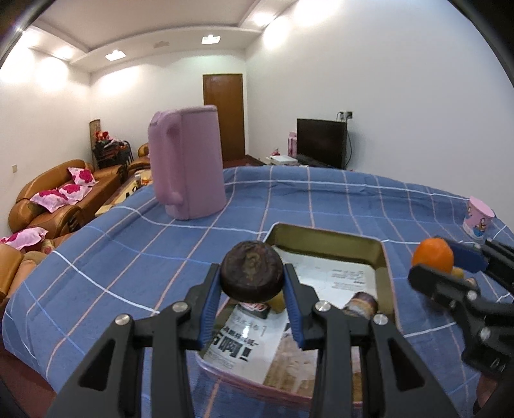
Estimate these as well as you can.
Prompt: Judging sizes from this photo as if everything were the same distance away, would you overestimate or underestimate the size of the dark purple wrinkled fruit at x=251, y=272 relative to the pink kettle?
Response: overestimate

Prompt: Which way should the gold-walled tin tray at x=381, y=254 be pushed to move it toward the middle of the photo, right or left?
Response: left

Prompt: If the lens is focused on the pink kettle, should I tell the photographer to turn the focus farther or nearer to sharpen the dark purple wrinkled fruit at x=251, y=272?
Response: nearer

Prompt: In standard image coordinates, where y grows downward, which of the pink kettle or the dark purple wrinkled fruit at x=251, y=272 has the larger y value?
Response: the dark purple wrinkled fruit

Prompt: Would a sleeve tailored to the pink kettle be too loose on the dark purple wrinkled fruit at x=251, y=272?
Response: yes

